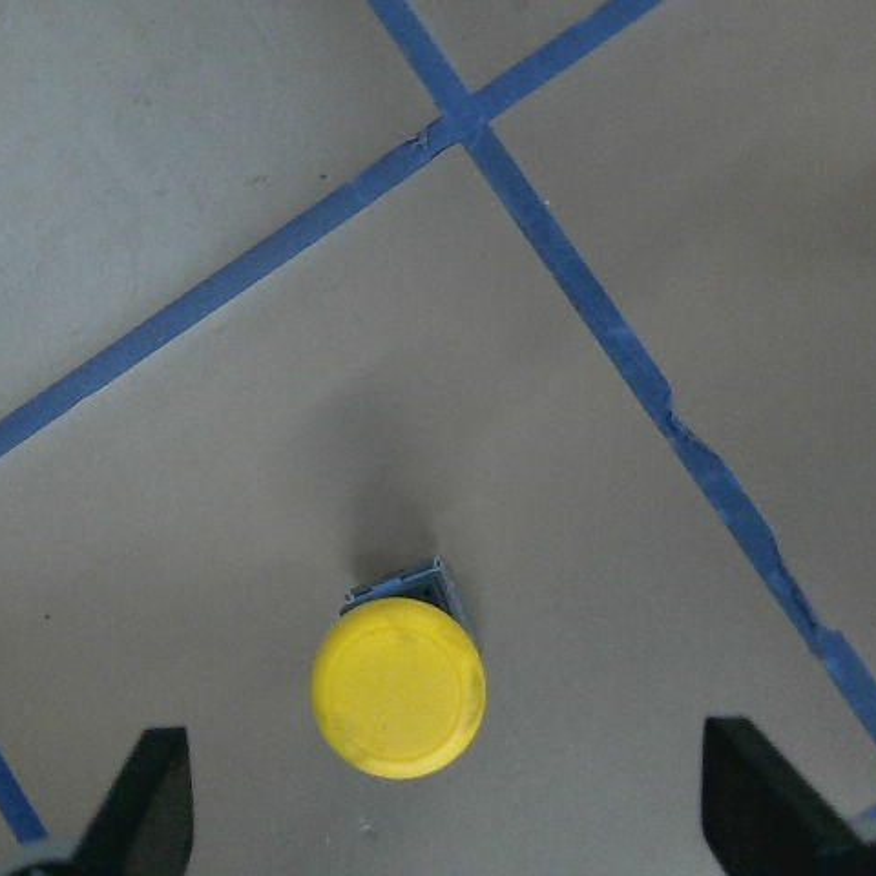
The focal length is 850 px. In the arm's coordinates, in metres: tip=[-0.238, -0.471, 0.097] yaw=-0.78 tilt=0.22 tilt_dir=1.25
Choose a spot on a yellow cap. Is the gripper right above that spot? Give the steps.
Yellow cap: at (400, 688)
Spot straight below the gripper: (446, 707)
Error right in the image ~ -0.011 m
Error up in the image ~ 0.004 m
Image right, in the arm's axes = (cos(yaw), sin(yaw)) = (cos(-0.78), sin(-0.78)) = (0.711, -0.703)
Image up, in the arm's axes = (-sin(yaw), cos(yaw)) = (0.703, 0.711)
Move = error right * image right + error up * image up = -0.011 * (0.711, -0.703) + 0.004 * (0.703, 0.711) = (-0.005, 0.011) m
Goal = tip + move = (-0.238, -0.471) + (-0.005, 0.011) = (-0.243, -0.460) m
Distance to move = sqrt((-0.005)**2 + 0.011**2) = 0.012 m
Lined up (within 0.02 m)? 0.012 < 0.02, so yes
